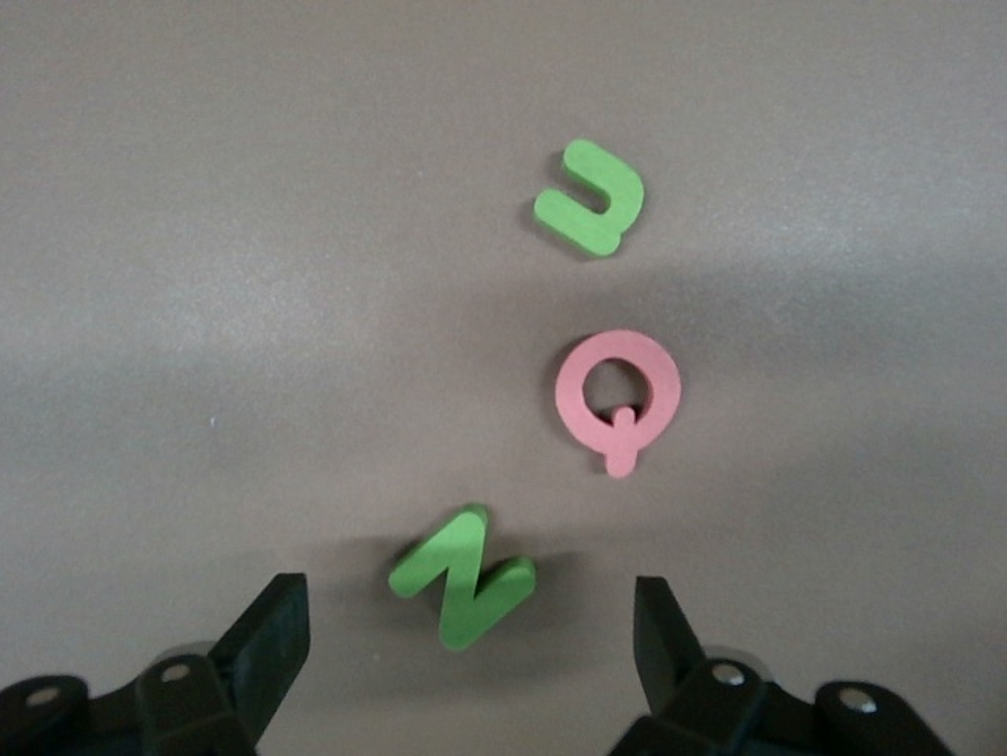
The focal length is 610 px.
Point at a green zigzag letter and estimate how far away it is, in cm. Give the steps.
Pixel: (477, 605)
Endpoints: (429, 538), (500, 620)
Size in pixels = √((500 - 429)² + (620 - 538)²) = 108 px
Physical size ≈ 3.0 cm
Distance from the camera = focal length · physical size / size in pixels = 610 · 3.0 / 108 = 16.9 cm
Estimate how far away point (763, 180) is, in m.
0.162
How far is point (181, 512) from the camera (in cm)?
17.3
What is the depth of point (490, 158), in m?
0.162
